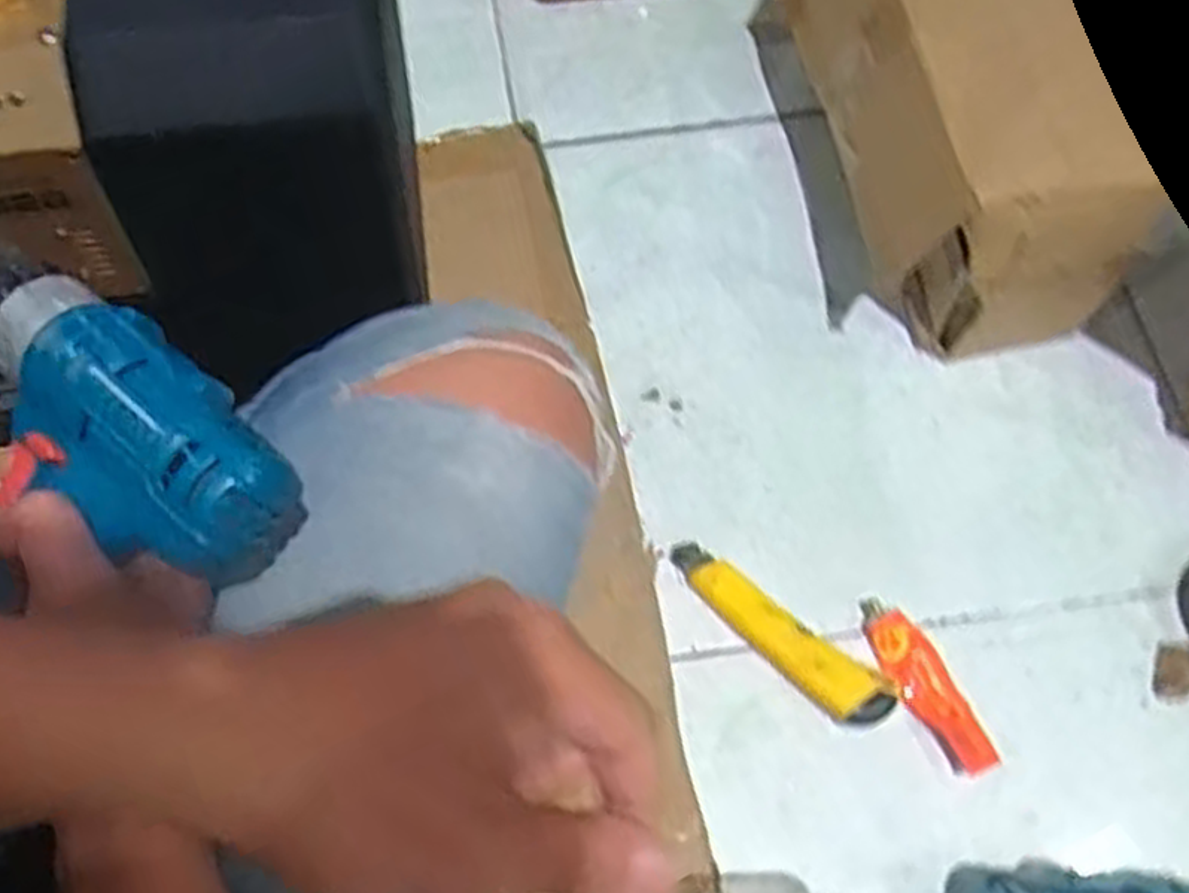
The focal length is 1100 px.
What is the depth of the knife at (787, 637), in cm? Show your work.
Edge pixels: (674, 545), (884, 720)
Physical size across the line of sight ≈ 16.5 cm
Apparent size = √((884 - 674)² + (720 - 545)²) = 273 px
Distance = focal length · physical size / apparent size = 1100 · 16.5 / 273 = 66.5 cm
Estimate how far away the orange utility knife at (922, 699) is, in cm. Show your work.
Edge pixels: (867, 600), (986, 774)
Physical size across the line of sight ≈ 12.5 cm
Apparent size = √((986 - 867)² + (774 - 600)²) = 211 px
Distance = focal length · physical size / apparent size = 1100 · 12.5 / 211 = 65.2 cm
